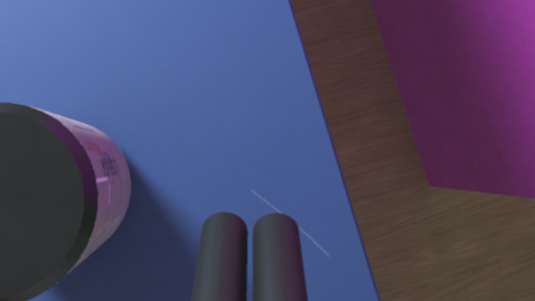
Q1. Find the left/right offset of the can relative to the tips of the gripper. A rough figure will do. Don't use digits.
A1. Left by eight centimetres

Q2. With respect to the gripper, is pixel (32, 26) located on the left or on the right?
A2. Left

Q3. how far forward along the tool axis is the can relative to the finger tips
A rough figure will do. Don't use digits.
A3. Nine centimetres

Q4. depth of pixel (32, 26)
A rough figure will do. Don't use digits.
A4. Thirty-two centimetres

